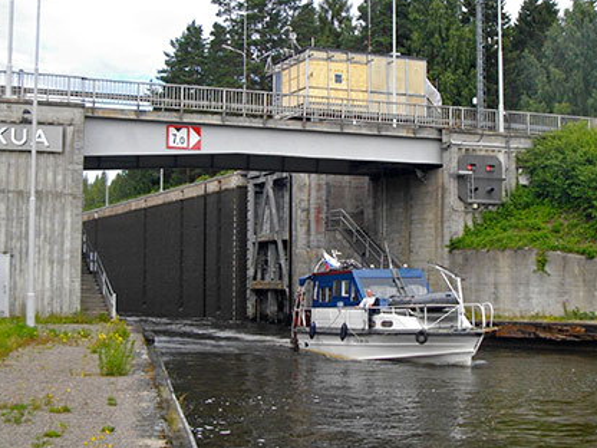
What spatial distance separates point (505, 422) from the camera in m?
17.7

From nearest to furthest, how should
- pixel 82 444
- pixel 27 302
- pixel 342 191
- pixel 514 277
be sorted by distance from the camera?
pixel 82 444 → pixel 27 302 → pixel 514 277 → pixel 342 191

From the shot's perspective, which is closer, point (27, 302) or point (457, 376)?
point (457, 376)

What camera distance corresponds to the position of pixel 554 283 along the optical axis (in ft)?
127

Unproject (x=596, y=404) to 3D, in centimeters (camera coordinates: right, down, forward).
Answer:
(608, 368, 1985)

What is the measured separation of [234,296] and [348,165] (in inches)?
727

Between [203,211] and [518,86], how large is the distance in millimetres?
28462

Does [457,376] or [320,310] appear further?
[320,310]

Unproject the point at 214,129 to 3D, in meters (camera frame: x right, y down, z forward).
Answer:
(-3.32, -3.75, 39.56)

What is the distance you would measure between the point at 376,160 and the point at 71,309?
14.4m

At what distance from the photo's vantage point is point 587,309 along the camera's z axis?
37.8 meters

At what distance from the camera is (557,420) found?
58.5ft

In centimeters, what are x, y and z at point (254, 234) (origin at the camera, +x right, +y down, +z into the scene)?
(-261, 64, 6004)

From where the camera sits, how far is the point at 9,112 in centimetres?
3576

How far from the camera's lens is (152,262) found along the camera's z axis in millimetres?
74407

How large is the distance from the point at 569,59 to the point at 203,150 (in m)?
41.4

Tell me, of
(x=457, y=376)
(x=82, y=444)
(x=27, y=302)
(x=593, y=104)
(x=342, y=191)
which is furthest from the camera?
(x=593, y=104)

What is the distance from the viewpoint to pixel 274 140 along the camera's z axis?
40.6 metres

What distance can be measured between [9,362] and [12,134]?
51.7 feet

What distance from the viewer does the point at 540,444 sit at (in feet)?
50.5

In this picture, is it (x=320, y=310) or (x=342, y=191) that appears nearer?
(x=320, y=310)

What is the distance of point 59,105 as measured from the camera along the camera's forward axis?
3653cm

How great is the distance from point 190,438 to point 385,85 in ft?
127
